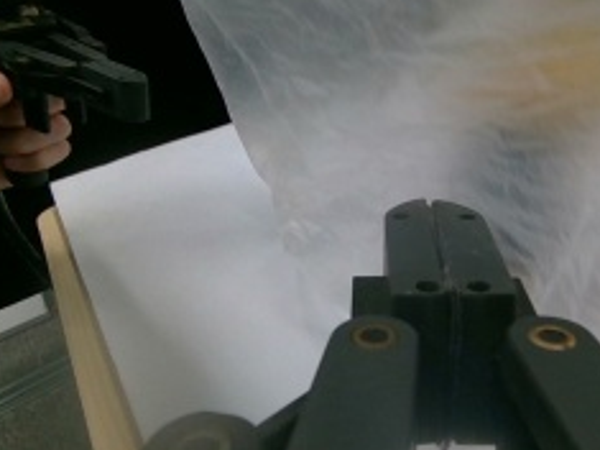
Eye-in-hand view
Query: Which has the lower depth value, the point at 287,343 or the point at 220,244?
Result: the point at 287,343
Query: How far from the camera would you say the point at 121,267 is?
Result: approximately 16.9 inches
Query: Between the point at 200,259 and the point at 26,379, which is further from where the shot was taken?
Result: the point at 26,379
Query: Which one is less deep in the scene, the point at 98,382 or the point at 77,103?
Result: the point at 98,382
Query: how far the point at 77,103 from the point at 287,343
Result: approximately 8.4 inches
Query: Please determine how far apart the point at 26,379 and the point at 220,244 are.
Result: approximately 49.0 inches
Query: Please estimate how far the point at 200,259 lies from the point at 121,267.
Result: approximately 2.4 inches
